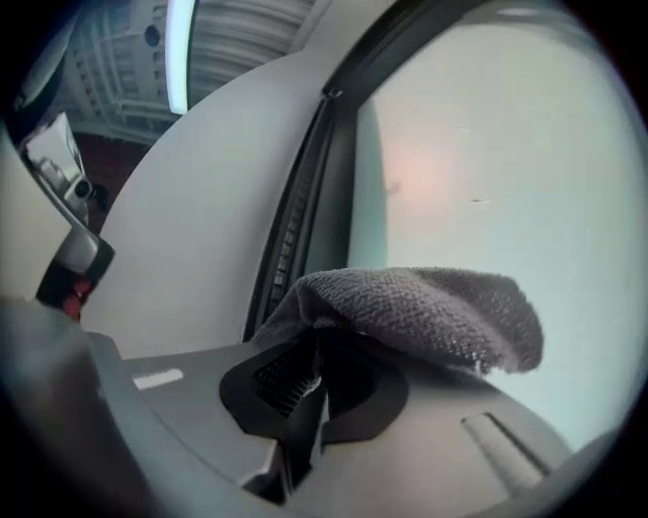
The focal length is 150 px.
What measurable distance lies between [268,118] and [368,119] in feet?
0.77

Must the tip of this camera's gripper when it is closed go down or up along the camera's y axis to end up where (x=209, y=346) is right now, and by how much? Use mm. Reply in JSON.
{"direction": "down", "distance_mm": 73}

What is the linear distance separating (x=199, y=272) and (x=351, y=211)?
234 millimetres

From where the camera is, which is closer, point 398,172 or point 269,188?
point 398,172

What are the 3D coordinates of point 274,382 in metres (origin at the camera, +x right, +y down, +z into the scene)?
(-0.024, 0.066, 0.064)

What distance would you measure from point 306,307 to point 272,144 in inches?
13.49

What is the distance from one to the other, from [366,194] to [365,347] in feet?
0.63

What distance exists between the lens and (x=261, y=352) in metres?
0.07

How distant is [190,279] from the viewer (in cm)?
17.2

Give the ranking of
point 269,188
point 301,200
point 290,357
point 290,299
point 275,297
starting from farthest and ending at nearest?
point 269,188 → point 301,200 → point 275,297 → point 290,299 → point 290,357

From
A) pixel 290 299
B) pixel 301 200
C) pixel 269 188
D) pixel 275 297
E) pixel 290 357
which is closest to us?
pixel 290 357

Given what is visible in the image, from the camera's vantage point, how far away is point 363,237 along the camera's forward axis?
0.18m

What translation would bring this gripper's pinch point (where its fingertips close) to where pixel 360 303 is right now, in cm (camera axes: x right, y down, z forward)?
(2.8, -2.8, -2.9)

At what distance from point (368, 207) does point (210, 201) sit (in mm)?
238

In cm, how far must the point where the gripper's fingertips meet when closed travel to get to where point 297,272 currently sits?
6.4

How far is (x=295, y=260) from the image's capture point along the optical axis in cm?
16.1

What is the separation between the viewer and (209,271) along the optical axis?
186 millimetres

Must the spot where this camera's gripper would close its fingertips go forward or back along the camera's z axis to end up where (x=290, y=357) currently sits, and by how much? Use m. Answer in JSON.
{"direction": "back", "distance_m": 0.030}

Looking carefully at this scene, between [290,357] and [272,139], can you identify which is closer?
[290,357]

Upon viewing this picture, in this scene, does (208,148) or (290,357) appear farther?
(208,148)

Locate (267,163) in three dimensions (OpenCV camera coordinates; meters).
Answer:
(-0.106, -0.183, 0.265)

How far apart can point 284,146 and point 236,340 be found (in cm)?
38.2

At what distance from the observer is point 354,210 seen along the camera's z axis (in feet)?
0.70

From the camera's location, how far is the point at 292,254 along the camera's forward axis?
0.16 m

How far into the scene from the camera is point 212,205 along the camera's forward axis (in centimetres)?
20.3

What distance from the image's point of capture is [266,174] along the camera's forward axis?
0.852ft

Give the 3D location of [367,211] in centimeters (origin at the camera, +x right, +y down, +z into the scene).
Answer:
(6.0, -5.8, 19.3)
